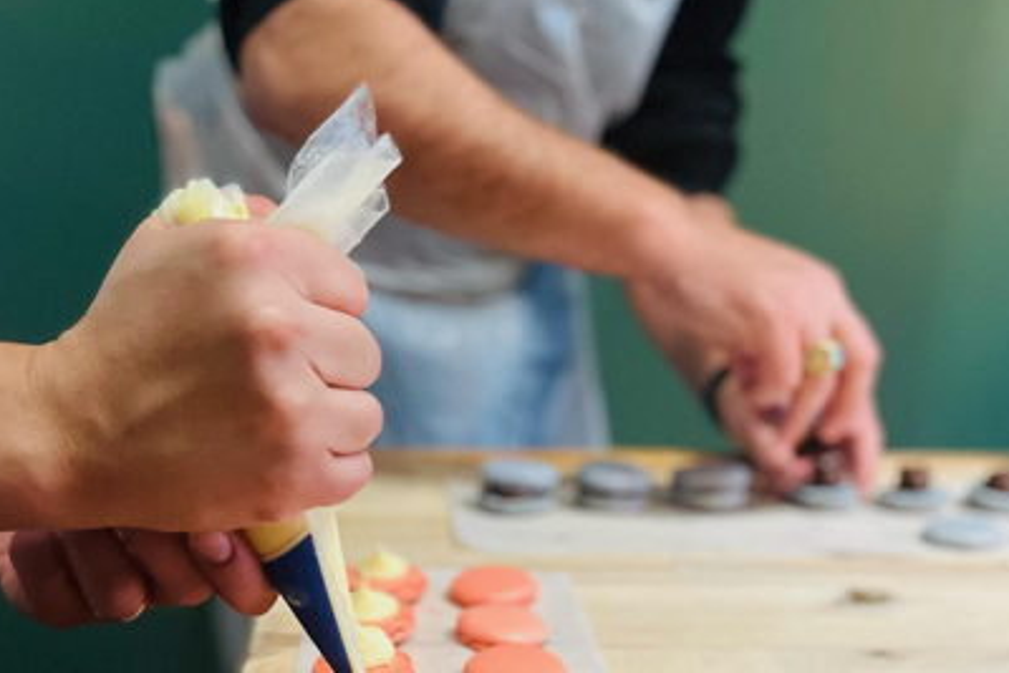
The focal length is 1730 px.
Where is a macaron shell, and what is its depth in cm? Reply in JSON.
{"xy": [493, 588], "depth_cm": 77.8}
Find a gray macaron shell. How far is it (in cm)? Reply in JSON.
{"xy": [964, 533], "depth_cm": 89.7}
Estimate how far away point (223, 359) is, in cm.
58.6
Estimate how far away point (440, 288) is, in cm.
114.8
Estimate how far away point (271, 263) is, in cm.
59.2
